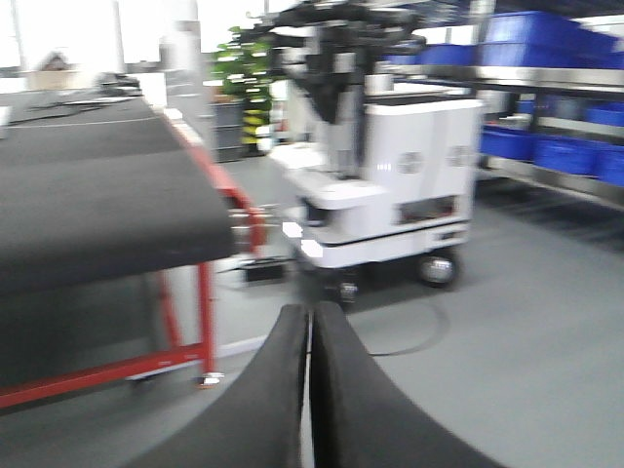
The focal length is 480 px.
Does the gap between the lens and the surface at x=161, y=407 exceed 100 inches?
no

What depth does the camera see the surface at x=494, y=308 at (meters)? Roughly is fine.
2.02 meters

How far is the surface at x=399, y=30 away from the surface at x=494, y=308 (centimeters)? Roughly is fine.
120 centimeters

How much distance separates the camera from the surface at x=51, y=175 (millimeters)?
1178 millimeters

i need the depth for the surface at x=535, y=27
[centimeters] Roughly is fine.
266 centimeters

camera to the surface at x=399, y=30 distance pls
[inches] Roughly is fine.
59 inches

